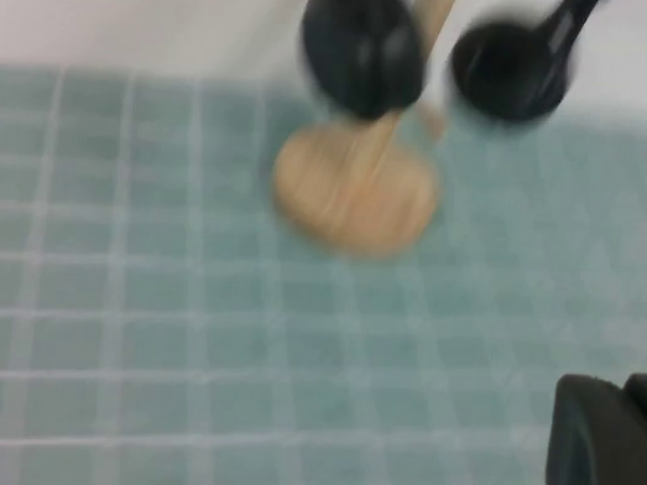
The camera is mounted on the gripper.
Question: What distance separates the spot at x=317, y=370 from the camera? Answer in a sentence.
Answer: Its depth is about 0.461 m.

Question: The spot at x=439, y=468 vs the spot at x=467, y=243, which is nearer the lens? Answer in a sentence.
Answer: That's the spot at x=439, y=468.

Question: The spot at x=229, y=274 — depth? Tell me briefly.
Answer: Roughly 0.501 m from the viewpoint.

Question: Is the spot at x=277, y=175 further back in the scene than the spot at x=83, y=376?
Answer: yep

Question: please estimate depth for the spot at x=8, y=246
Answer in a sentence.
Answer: The camera is 0.498 m from the spot at x=8, y=246.

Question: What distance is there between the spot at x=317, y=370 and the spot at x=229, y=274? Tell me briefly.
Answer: 0.092 m or so.

